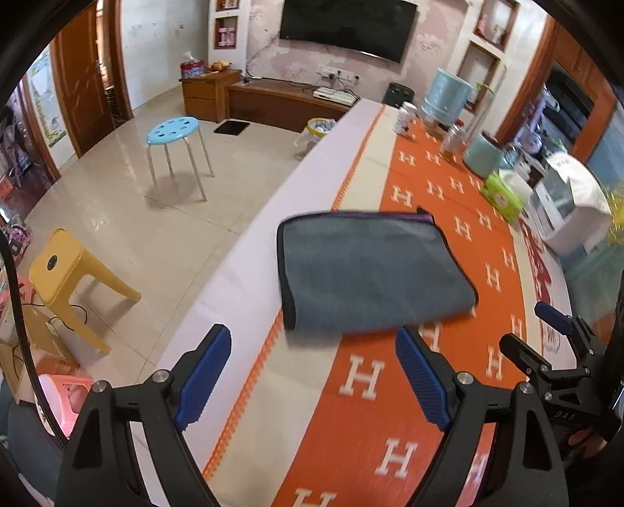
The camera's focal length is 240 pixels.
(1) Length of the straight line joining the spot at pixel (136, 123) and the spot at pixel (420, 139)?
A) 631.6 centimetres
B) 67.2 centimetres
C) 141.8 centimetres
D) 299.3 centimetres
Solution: D)
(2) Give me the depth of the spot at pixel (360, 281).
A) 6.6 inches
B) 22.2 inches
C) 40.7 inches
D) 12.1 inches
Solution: D)
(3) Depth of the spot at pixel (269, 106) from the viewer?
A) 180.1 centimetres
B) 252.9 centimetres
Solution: A)
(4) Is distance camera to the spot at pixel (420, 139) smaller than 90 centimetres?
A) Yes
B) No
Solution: A)
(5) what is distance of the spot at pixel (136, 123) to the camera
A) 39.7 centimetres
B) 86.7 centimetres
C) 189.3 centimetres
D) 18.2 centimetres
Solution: C)
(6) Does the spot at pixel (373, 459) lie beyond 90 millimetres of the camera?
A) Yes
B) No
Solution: A)
